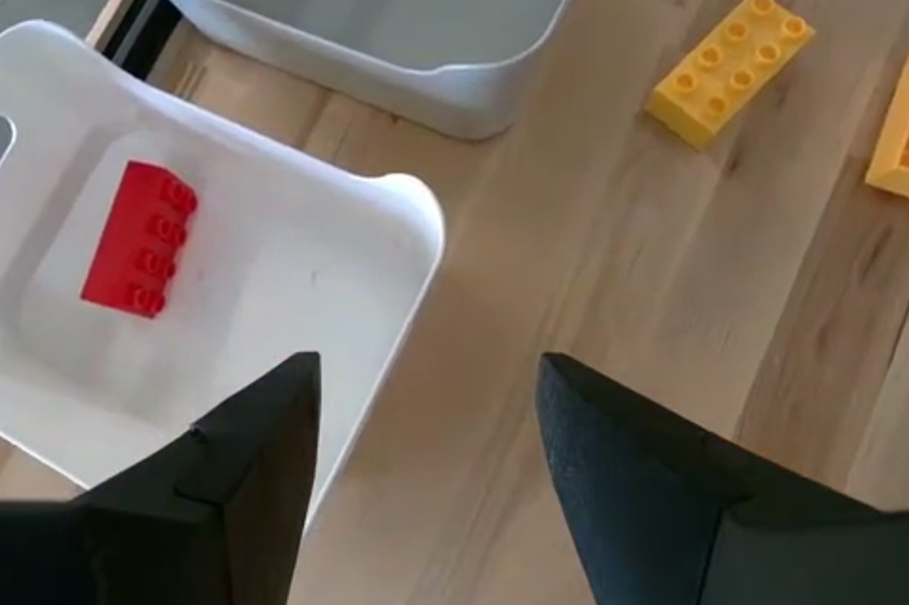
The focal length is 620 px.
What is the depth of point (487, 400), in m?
0.261
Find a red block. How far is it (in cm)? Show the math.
Pixel: (143, 234)
Endpoints: (119, 309), (166, 170)
Apparent size = sqrt((166 - 119)^2 + (309 - 170)^2) = 147 px
Real size ≈ 6.3 cm
Distance from the camera = focal length * real size / apparent size = 620 * 6.3 / 147 = 26.6 cm
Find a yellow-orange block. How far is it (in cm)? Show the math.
Pixel: (761, 35)
Endpoints: (669, 127), (784, 10)
Apparent size = sqrt((784 - 669)^2 + (127 - 10)^2) = 164 px
Real size ≈ 6.6 cm
Distance from the camera = focal length * real size / apparent size = 620 * 6.6 / 164 = 25.0 cm
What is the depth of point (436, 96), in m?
0.244
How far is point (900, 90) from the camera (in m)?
0.258
